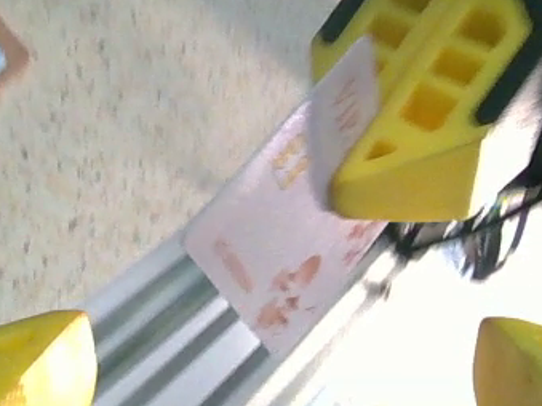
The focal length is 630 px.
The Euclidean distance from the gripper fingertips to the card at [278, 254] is 0.04 m.
